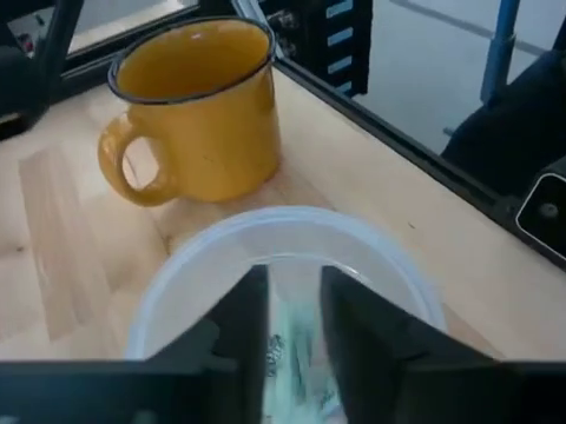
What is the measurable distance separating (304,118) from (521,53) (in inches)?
76.21

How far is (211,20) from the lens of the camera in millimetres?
274

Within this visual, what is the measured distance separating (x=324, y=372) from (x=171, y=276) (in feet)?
0.276

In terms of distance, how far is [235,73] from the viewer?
279mm

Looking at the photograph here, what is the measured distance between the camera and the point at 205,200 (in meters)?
0.284

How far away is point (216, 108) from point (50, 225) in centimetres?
17.4

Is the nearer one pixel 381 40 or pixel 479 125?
pixel 479 125

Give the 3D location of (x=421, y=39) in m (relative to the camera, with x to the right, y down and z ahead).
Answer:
(0.699, -0.877, 1.980)

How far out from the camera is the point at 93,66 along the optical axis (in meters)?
0.421

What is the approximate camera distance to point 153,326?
0.443 feet

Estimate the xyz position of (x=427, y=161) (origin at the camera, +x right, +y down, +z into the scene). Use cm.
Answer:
(10.6, -3.7, 28.7)

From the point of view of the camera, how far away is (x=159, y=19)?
18.97 inches

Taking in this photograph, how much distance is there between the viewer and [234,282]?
0.569ft

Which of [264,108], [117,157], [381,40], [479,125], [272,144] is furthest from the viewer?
[381,40]

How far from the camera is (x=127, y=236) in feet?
0.900

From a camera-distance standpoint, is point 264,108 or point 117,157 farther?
point 264,108

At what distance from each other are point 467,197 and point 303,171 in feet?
0.377

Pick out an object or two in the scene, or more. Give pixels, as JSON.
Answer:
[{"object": "pale green sachet", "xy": [289, 355]}]
